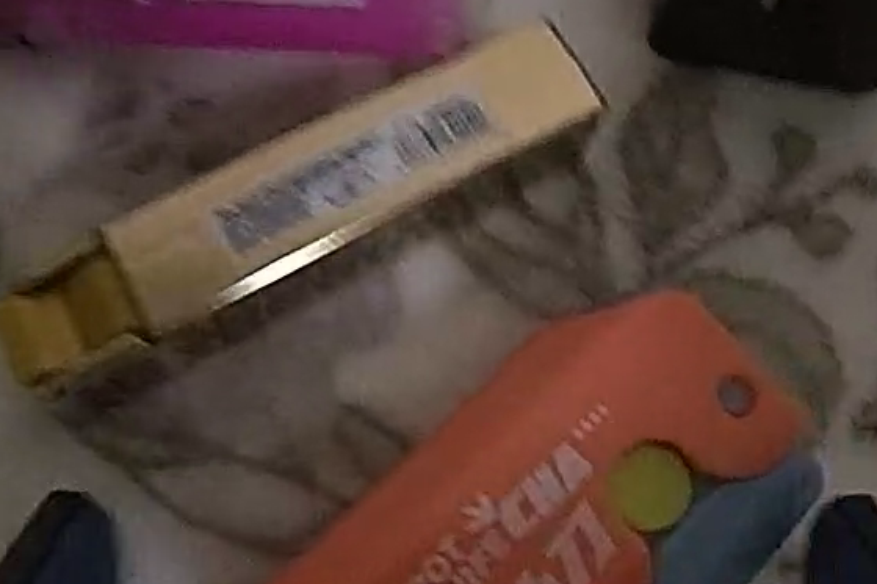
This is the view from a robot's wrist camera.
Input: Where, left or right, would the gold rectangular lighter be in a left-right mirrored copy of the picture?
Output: Right
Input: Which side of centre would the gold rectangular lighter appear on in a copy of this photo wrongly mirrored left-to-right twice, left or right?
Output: Left
